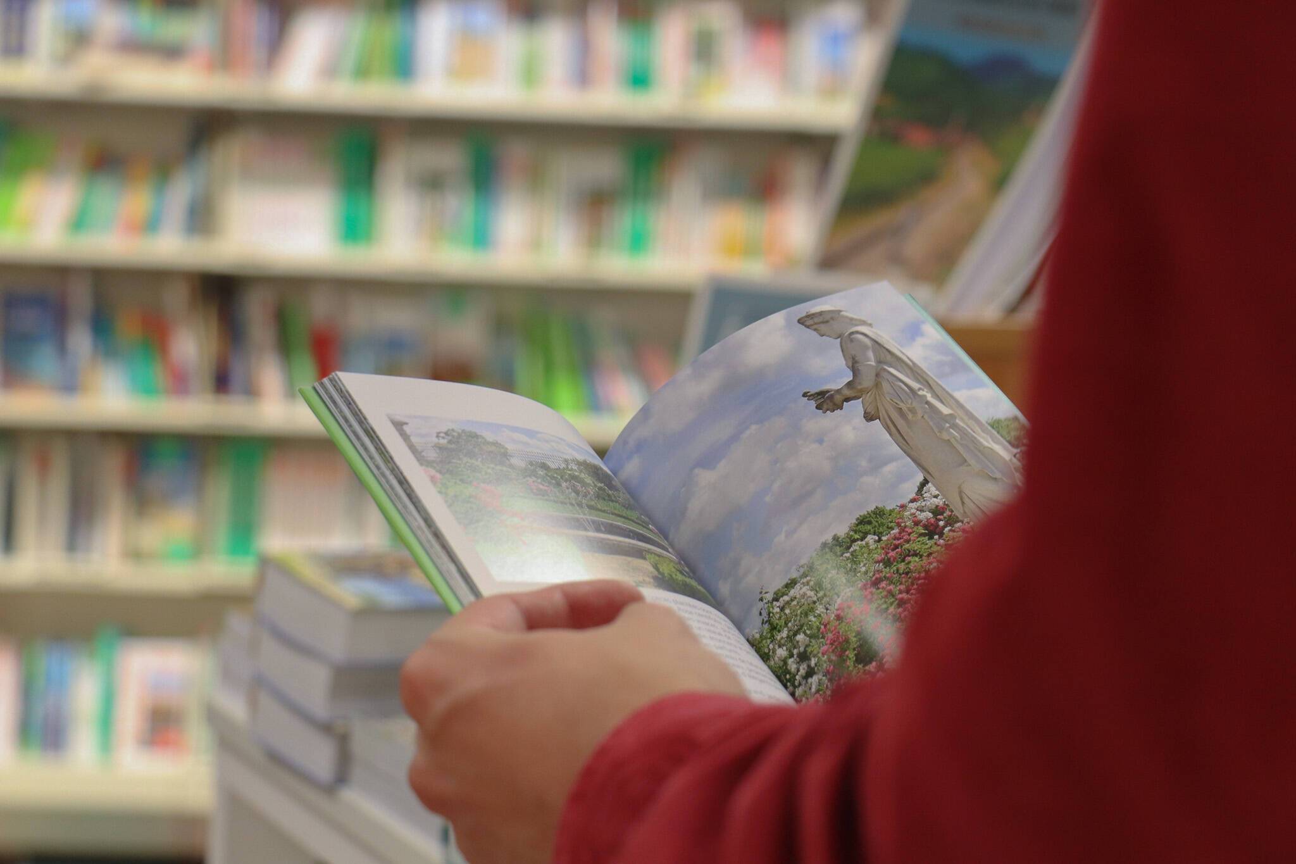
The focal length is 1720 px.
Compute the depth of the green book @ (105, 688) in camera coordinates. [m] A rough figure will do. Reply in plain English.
The camera is 2.4 m from the green book @ (105, 688).
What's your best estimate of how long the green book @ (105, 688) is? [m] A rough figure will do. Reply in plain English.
Around 0.2 m long.
